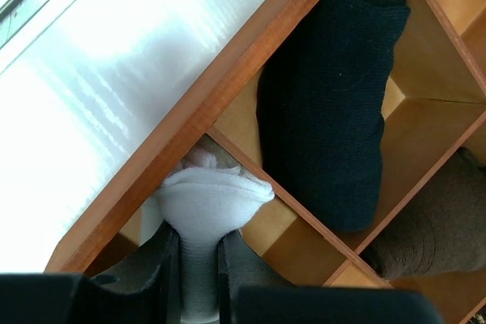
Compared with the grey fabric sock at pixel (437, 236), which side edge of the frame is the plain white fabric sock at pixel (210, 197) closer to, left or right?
left
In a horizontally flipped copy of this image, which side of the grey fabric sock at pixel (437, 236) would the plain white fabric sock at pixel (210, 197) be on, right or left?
right
